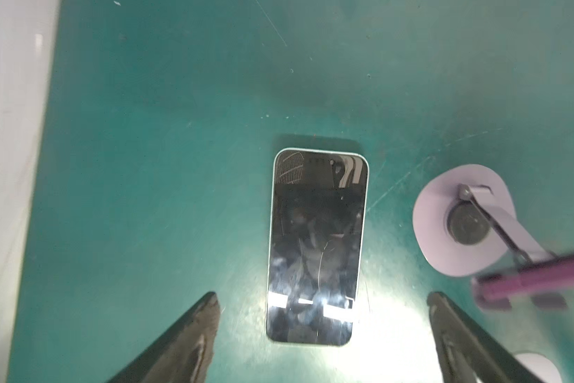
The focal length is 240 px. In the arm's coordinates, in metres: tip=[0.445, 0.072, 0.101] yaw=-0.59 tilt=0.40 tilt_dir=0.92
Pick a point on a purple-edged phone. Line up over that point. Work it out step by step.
Purple-edged phone: pixel (572, 266)
Where the gripper would land: (317, 234)
Offset right in the picture ≈ 0.092 m
Offset up in the picture ≈ 0.019 m (measured parallel to the ground, though from here the point appears below the landing spot)
Picture right, in the arm's axes = (cos(yaw), sin(yaw)) = (cos(-0.59), sin(-0.59)) = (0.831, -0.556)
Picture up, in the arm's axes = (-sin(yaw), cos(yaw)) = (0.556, 0.831)
Move = offset right × picture right + offset up × picture up = 0.092 × (0.831, -0.556) + 0.019 × (0.556, 0.831) = (0.087, -0.035) m
Target = tip + move = (0.445, 0.072) + (0.087, -0.035) = (0.532, 0.037) m
Length of the move = √(0.087² + (-0.035)²) = 0.094 m
Lined up to begin with (within 0.02 m)? 0.094 ≥ 0.02, so no
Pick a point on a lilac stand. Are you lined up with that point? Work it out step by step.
Lilac stand: pixel (459, 223)
Where the gripper would land: (317, 234)
Offset right in the picture ≈ 0.112 m
Offset up in the picture ≈ 0.007 m
Picture right, in the arm's axes = (cos(yaw), sin(yaw)) = (cos(-0.59), sin(-0.59)) = (0.831, -0.556)
Picture up, in the arm's axes = (-sin(yaw), cos(yaw)) = (0.556, 0.831)
Move = offset right × picture right + offset up × picture up = 0.112 × (0.831, -0.556) + 0.007 × (0.556, 0.831) = (0.097, -0.056) m
Target = tip + move = (0.445, 0.072) + (0.097, -0.056) = (0.542, 0.016) m
Length of the move = √(0.097² + (-0.056)²) = 0.112 m
Lined up (within 0.02 m)? 0.112 ≥ 0.02, so no
